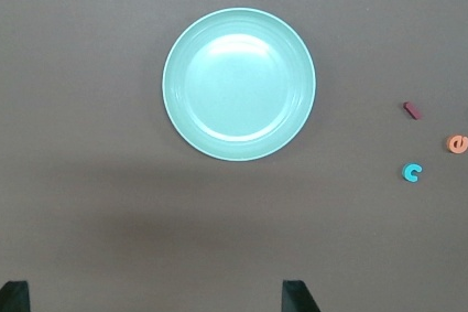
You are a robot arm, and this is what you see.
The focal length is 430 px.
**Question:** does the green plate at (238, 85) fall within 40 in of gripper tips
Answer yes or no.
**Answer:** yes

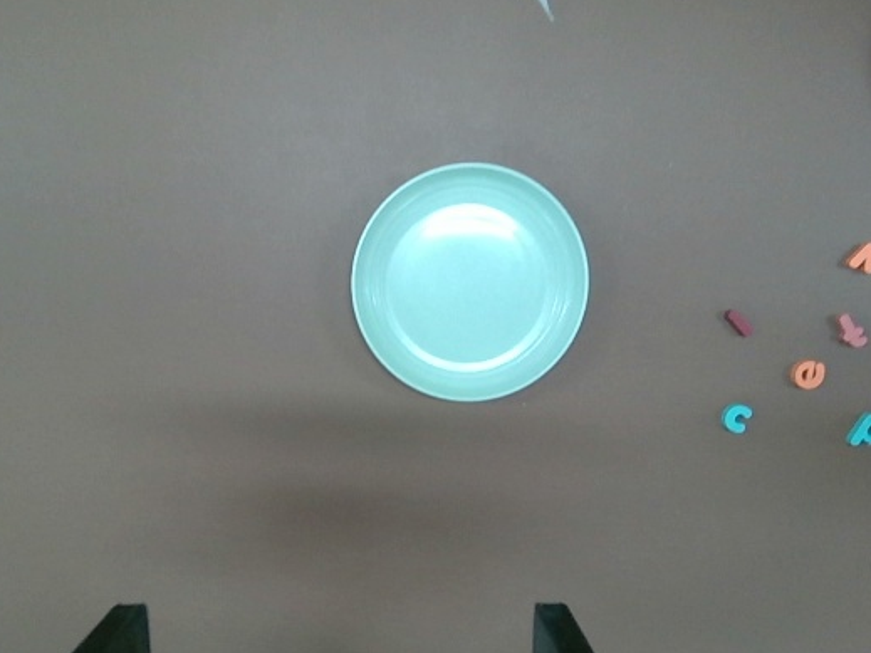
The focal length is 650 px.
**Question:** does the green plate at (470, 262) fall within 30 in of gripper tips
Answer yes or no.
**Answer:** yes

